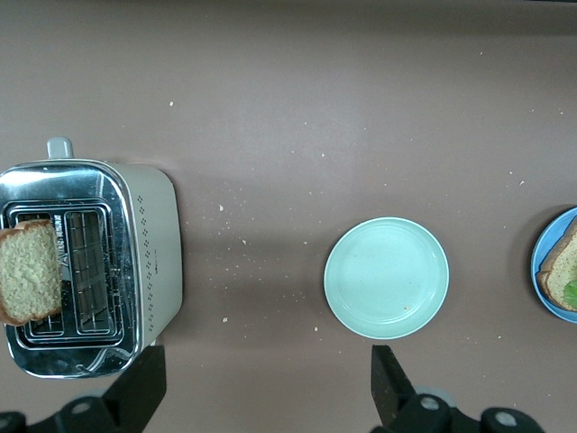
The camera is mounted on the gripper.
If a curtain were drawn across the photo starting from the left edge, would the mint-green plate at <388, 266> be hidden before the centre is? no
After the wrist spins the camera 180 degrees about its viewing axis, where does the slice at <31, 283> appear, right or left? right
Were the slice at <31, 283> moved across to the gripper's other side, would it appear right of the gripper in the image? yes
